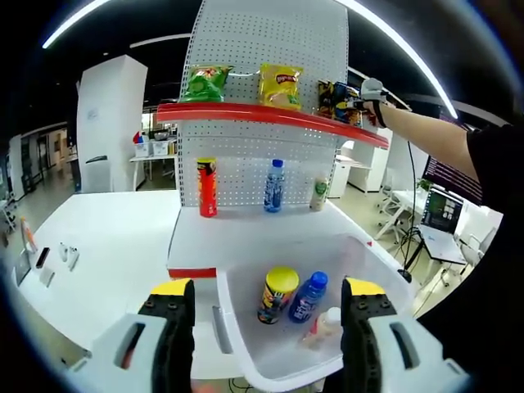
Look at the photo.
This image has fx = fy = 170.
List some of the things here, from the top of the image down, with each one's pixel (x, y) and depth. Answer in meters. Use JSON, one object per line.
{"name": "green chip bag", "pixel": [206, 83], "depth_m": 0.321}
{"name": "yellow chip bag", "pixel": [278, 86], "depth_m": 0.421}
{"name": "white plastic bin", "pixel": [160, 148], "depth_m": 2.178}
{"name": "white plastic bin", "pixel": [142, 150], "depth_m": 2.075}
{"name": "red chip can", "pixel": [206, 166], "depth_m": 0.531}
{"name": "white bottle", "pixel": [320, 185], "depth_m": 0.711}
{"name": "blue plastic bottle", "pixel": [273, 191], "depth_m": 0.660}
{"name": "yellow-lidded snack can", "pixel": [281, 282], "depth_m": 0.333}
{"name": "blue plastic bottle", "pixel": [311, 292], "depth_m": 0.351}
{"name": "white bottle", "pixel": [328, 323], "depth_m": 0.283}

